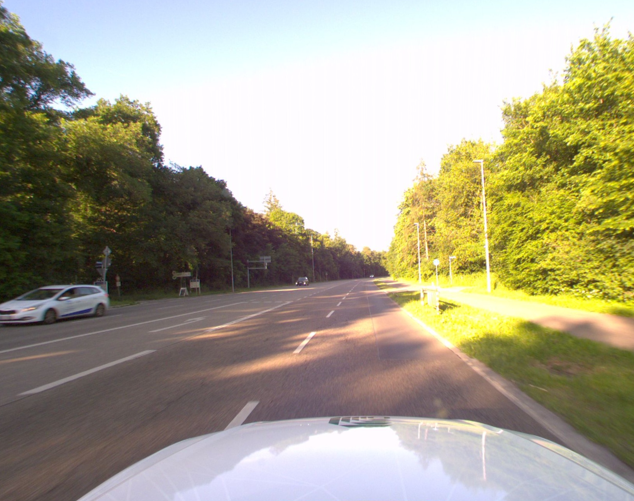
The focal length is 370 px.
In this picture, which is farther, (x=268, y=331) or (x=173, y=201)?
(x=173, y=201)

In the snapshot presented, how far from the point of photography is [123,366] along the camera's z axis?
703 centimetres

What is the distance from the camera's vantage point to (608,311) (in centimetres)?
1084

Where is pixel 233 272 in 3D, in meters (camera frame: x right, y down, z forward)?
(-12.04, 3.41, 57.37)

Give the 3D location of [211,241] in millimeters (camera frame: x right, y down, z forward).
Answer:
(-11401, -842, 42954)

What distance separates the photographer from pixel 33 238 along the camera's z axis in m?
24.1

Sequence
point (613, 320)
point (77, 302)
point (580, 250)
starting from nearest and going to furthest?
point (613, 320), point (580, 250), point (77, 302)

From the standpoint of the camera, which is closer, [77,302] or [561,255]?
[561,255]

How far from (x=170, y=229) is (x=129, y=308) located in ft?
59.1

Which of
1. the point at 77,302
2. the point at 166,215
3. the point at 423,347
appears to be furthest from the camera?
the point at 166,215

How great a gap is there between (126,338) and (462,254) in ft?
113

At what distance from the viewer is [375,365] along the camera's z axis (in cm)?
637

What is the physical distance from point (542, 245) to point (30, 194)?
29.3 m

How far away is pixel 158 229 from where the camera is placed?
3960cm

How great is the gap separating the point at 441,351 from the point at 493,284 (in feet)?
67.9

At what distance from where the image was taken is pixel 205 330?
11538 mm

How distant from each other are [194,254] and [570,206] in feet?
114

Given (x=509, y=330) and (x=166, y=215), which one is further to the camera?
(x=166, y=215)

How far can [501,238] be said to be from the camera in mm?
24310

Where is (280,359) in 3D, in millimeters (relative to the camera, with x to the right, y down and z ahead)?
(-641, 2031, 7033)

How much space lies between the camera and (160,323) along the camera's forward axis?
557 inches

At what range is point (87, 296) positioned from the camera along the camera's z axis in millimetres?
17878

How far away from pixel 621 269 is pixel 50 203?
1174 inches
